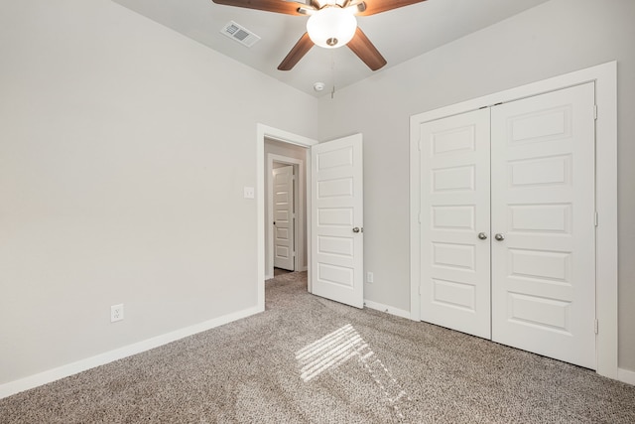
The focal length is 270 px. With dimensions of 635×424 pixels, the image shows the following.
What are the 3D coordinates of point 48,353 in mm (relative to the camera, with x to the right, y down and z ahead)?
(-1787, 941, 1778)

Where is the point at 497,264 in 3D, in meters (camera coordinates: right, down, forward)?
(1.52, 0.44, 2.26)

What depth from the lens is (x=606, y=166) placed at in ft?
5.91

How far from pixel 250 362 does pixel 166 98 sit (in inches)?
89.5

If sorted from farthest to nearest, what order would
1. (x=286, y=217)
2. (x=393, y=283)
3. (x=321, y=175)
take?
(x=286, y=217), (x=321, y=175), (x=393, y=283)

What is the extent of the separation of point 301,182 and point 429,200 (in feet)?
9.83

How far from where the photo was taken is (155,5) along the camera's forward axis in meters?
2.07

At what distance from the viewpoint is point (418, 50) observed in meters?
2.62

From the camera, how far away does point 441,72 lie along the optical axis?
102 inches

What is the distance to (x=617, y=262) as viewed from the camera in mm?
1779

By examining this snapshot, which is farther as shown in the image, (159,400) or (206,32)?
(206,32)

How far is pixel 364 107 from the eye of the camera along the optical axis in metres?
3.16

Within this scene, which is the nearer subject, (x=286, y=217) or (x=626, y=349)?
(x=626, y=349)

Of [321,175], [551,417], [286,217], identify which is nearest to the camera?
[551,417]

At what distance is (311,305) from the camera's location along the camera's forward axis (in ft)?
10.5

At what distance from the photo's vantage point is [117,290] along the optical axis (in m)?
2.06

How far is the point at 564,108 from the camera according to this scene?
77.2 inches

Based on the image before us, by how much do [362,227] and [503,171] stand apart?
4.65ft

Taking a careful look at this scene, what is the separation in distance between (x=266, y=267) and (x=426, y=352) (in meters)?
2.98

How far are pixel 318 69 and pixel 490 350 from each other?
311 cm

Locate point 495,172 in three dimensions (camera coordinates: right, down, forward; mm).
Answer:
(1497, -334, 2254)

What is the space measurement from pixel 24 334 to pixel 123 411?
875 mm

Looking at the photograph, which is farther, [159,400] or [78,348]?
[78,348]
